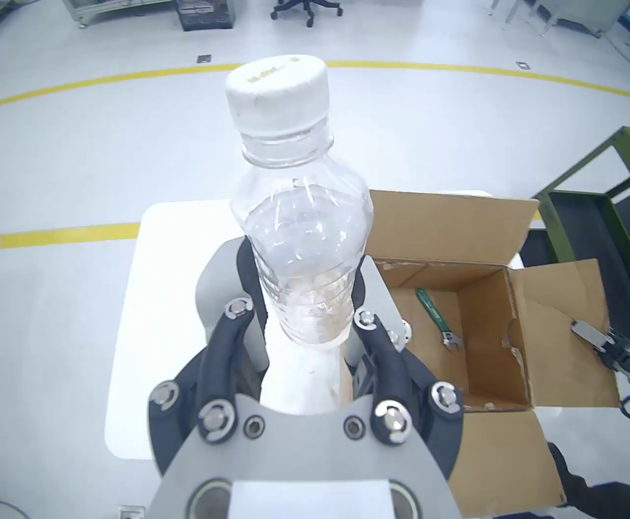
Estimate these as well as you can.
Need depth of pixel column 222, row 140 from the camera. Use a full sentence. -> Pixel column 222, row 140 lies at roughly 1527 mm from the camera.
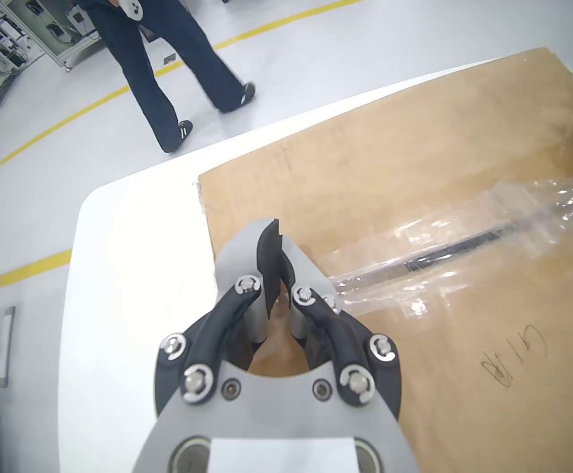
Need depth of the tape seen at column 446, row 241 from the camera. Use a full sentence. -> The tape seen at column 446, row 241 lies at roughly 120 mm from the camera.
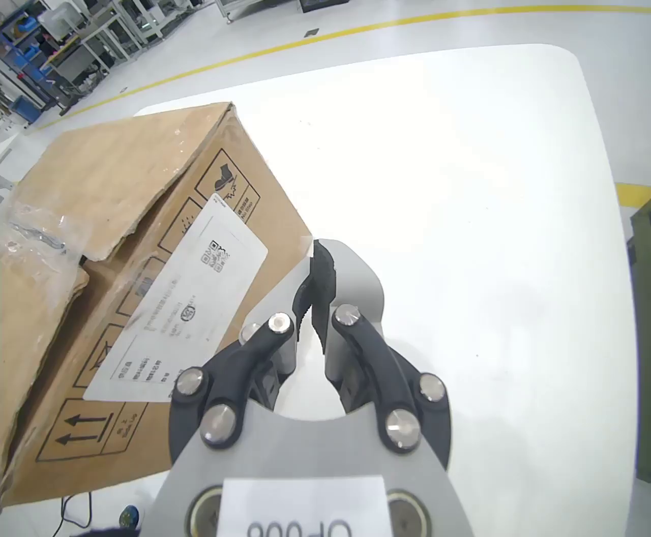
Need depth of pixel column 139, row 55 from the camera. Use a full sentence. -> Pixel column 139, row 55 lies at roughly 3644 mm from the camera.
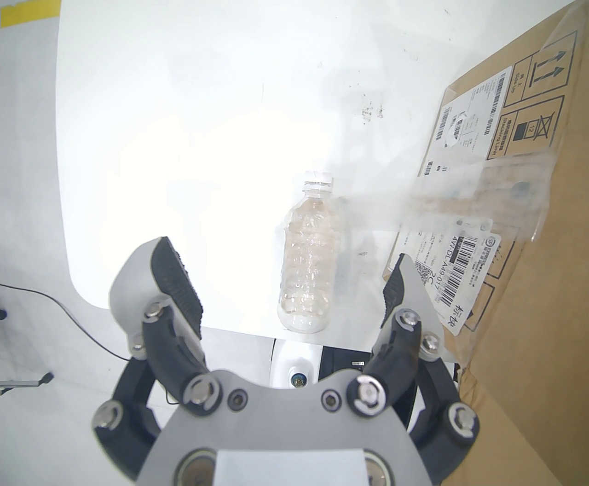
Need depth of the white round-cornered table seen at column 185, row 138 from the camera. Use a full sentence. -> The white round-cornered table seen at column 185, row 138 lies at roughly 264 mm from the camera.
